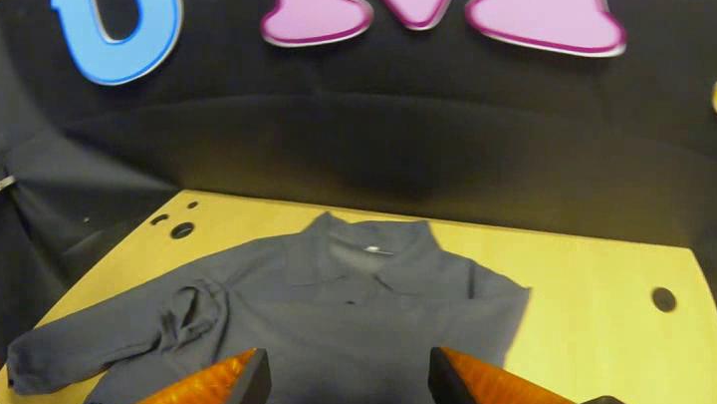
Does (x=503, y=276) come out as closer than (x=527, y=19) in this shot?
No

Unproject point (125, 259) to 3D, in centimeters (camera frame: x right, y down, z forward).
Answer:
(-44.7, 12.0, 49.3)

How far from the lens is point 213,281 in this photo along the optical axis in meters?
0.40

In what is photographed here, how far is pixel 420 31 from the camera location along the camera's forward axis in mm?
273

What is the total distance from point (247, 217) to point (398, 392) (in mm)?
434

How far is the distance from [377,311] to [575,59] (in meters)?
0.39

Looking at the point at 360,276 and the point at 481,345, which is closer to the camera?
the point at 481,345

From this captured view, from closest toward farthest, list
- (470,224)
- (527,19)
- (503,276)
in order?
(527,19)
(503,276)
(470,224)

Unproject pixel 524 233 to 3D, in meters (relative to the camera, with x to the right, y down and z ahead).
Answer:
(0.265, 0.054, 0.462)

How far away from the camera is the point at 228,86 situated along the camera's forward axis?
375 millimetres

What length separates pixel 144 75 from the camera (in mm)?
366

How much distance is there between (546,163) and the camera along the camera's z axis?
1.175ft

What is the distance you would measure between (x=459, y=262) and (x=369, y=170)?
0.19 metres

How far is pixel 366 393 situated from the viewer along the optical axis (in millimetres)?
263

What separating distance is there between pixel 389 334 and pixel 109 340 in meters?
0.40

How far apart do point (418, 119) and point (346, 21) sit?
0.498ft

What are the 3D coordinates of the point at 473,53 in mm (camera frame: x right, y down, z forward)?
(117, -170, 278)

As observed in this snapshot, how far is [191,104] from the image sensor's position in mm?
415

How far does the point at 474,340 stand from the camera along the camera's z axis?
29.4 cm

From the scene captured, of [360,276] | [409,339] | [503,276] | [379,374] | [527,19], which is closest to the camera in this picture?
[527,19]

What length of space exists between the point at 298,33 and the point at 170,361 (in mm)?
447

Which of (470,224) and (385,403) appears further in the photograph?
(470,224)

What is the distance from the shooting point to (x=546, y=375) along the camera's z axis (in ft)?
0.83
